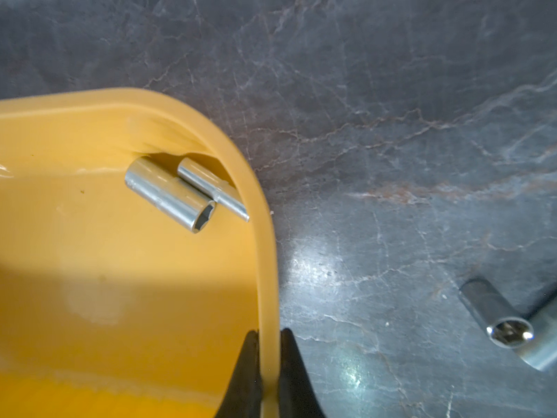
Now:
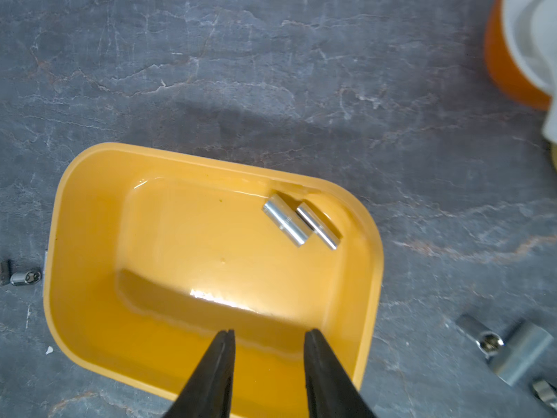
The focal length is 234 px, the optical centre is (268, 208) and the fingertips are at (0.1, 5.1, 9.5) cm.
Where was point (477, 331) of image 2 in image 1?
[488, 315]
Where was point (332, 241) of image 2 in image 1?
[241, 209]
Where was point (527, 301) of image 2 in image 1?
out of view
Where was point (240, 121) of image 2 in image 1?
[61, 52]
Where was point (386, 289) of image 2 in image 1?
[347, 263]
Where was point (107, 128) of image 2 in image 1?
out of view
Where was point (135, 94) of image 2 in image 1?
out of view
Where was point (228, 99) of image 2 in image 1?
[26, 16]
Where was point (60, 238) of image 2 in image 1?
out of view
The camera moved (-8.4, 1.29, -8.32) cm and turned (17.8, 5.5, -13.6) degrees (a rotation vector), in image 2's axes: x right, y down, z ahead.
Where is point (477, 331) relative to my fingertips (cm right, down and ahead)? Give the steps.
Same point in image 1: (488, 315)
Lens distortion: small
With the camera's turn undone = (488, 315) rotated by (-17.8, -5.5, 13.6) degrees = (454, 466)
Disparity in y = 466 − 331 = 135 px
Pixels from centre = 466 − 208 = 258 px
Depth = (focal length × move down − pixels from centre × move ahead) / disparity = (234 × 1.29 − 258 × (-8.32)) / 135 = (301.86 − (-2146.56)) / 135 = 2448.42 / 135 = 18.1 cm
Right of the camera ≈ 16.2 cm
Down from the camera ≈ 8.9 cm
From the fingertips = (right, down, depth) − fingertips = (16.2, 8.9, 18.1) − (0.1, 5.1, 9.5) = (16.1, 3.8, 8.6) cm
Would closing now pinch that exact spot? no
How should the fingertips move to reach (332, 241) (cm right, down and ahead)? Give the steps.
Same point in image 1: (241, 209)
Lens distortion: small
With the camera's turn undone = (241, 209) rotated by (-17.8, -5.5, 13.6) degrees = (208, 274)
Disparity in x = 208 − 332 = -124 px
Pixels from centre = 208 − 268 = -60 px
Depth = (focal length × move right − pixels from centre × move ahead) / disparity = (234 × (-8.4) − (-60) × (-8.32)) / (-124) = (-1965.6 − 499.2) / (-124) = -2464.8 / (-124) = 19.9 cm
Right of the camera = (x − centre x) × depth / focal length = (332 − 268) × 19.9 / 234 = 5.4 cm
Down from the camera = (y − centre y) × depth / focal length = (241 − 208) × 19.9 / 234 = 2.8 cm
From the fingertips = (right, down, depth) − fingertips = (5.4, 2.8, 19.9) − (0.1, 5.1, 9.5) = (5.3, -2.3, 10.4) cm
Would closing now pinch that exact spot? no
